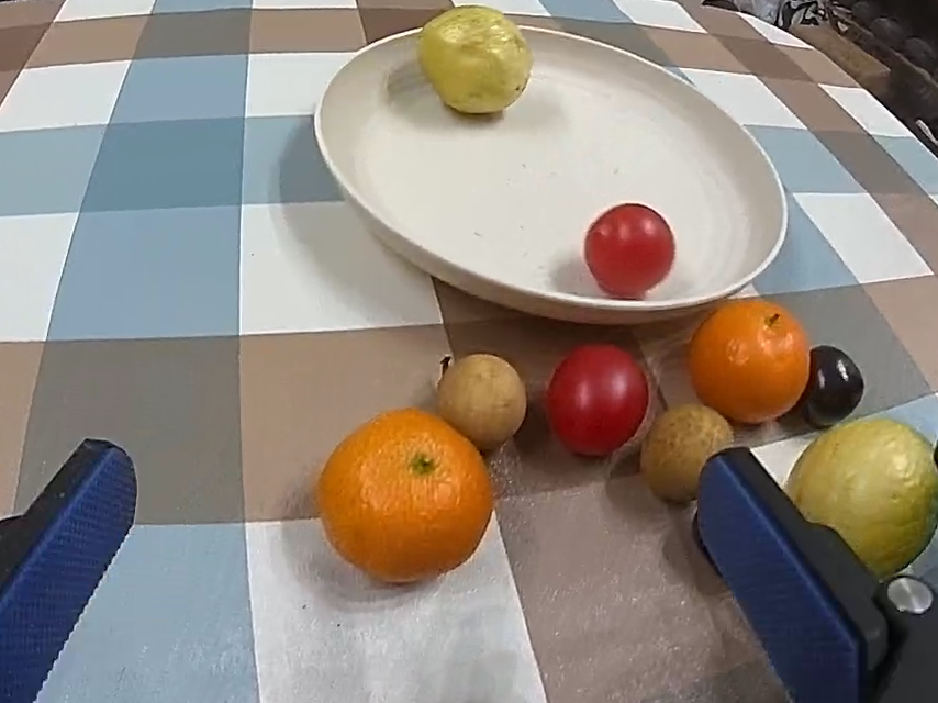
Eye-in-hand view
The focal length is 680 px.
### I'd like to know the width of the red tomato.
Probably around 3.6 centimetres.

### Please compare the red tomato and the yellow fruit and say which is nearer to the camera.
The red tomato is the nearer one.

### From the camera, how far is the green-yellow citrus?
The green-yellow citrus sits about 13.6 centimetres away.

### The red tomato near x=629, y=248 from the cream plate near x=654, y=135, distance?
Close to 13.9 centimetres.

